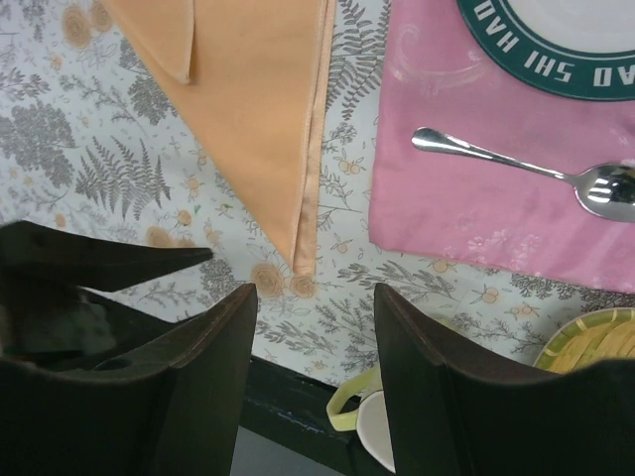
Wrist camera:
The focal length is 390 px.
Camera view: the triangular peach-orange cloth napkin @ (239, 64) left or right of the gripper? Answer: left
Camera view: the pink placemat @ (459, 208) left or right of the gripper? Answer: right
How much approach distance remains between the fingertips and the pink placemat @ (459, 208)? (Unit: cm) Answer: 13.5
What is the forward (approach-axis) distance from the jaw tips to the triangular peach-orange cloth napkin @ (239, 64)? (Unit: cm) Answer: 25.6
